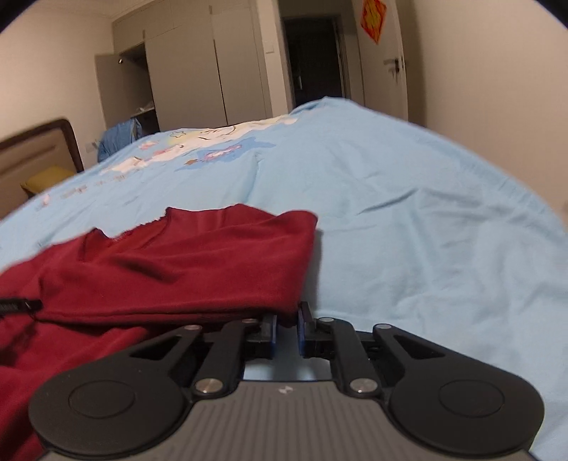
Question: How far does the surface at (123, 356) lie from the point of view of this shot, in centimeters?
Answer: I'd say 6.0 cm.

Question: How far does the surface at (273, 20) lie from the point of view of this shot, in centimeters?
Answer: I'd say 195.9 cm.

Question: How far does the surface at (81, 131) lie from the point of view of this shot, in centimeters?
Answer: I'd say 183.9 cm.

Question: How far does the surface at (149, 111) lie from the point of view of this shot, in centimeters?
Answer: I'd say 256.1 cm.

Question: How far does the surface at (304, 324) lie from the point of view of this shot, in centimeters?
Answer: I'd say 10.5 cm.

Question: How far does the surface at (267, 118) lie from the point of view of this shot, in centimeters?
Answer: I'd say 255.0 cm.

